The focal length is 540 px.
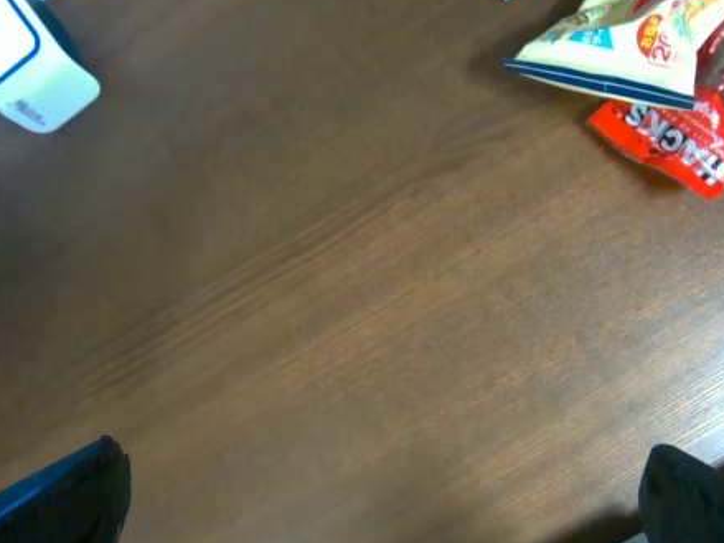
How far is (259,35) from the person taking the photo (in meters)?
0.533

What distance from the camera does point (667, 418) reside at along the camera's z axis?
0.405 meters

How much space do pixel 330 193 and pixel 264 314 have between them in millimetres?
126

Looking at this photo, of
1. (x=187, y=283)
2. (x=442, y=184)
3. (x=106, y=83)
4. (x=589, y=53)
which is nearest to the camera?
(x=589, y=53)

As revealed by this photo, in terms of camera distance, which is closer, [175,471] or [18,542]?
[18,542]

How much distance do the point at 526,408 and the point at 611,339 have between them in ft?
0.288

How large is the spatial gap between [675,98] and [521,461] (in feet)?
0.957

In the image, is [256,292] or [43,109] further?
[43,109]

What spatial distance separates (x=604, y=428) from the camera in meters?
0.415

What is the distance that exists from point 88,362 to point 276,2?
401 millimetres

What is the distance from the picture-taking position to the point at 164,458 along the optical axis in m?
0.502

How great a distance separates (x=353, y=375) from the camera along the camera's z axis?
0.469m

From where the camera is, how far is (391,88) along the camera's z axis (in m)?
0.493

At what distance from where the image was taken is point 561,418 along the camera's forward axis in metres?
0.424

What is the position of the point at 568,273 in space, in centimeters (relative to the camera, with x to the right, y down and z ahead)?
(17.1, 0.1, 43.6)

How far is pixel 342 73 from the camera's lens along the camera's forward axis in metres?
0.507

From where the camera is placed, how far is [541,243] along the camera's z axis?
0.444m

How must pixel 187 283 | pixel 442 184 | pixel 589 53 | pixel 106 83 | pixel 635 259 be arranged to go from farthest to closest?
pixel 106 83
pixel 187 283
pixel 442 184
pixel 635 259
pixel 589 53

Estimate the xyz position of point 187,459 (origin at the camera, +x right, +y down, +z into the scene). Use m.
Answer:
(-0.160, 0.173, 0.496)

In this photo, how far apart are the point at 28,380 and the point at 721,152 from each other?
65.5cm

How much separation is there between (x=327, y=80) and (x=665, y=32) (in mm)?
286

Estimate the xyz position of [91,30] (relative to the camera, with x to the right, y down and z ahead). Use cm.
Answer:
(-29.0, -25.9, 58.4)

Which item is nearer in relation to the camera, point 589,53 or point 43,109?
point 589,53
